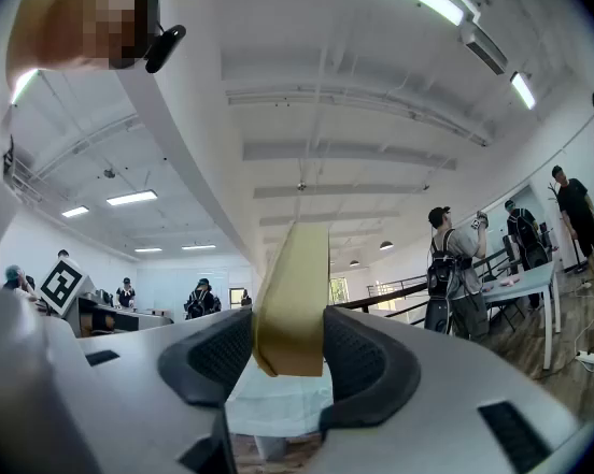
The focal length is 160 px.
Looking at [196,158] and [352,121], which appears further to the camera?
[352,121]

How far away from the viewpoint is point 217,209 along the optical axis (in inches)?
70.81

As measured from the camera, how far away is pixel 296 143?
2770 millimetres

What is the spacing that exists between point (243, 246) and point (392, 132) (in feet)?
12.446

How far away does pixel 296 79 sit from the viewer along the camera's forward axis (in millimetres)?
1487

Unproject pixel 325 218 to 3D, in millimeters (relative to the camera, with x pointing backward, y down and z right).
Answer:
(-5792, -657, 1031)

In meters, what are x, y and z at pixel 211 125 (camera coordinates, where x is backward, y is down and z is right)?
(-1.331, -1.145, -0.872)

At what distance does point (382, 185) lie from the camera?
14.890 ft

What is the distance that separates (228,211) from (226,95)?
60.80 inches

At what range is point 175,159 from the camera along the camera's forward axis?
1.022 m

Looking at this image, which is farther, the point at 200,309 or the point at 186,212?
the point at 186,212

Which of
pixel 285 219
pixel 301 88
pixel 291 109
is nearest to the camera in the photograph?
pixel 301 88

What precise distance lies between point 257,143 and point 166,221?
437.5 centimetres

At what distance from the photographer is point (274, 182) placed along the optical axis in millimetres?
3864

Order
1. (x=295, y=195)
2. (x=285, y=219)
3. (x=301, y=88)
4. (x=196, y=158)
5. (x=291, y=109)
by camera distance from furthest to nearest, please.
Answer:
1. (x=285, y=219)
2. (x=295, y=195)
3. (x=291, y=109)
4. (x=301, y=88)
5. (x=196, y=158)

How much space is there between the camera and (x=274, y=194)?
13.617 feet

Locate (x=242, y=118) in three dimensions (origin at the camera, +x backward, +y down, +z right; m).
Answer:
(-2.115, -1.859, -0.844)

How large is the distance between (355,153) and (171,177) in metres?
4.058

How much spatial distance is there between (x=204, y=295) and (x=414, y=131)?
5.120 m

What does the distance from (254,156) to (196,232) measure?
14.103 feet

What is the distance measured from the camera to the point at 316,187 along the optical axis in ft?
13.965

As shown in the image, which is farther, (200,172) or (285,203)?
(285,203)

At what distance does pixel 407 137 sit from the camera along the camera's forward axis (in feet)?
8.937
